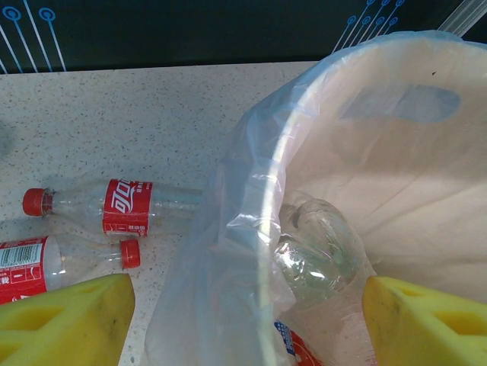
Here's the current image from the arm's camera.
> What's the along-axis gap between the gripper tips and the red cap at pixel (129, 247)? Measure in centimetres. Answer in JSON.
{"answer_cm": 17.7}
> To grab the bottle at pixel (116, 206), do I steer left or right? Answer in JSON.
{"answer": "left"}
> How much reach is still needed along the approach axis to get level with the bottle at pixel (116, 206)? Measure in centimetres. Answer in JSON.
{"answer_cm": 19.2}
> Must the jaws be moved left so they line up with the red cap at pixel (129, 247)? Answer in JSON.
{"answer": true}
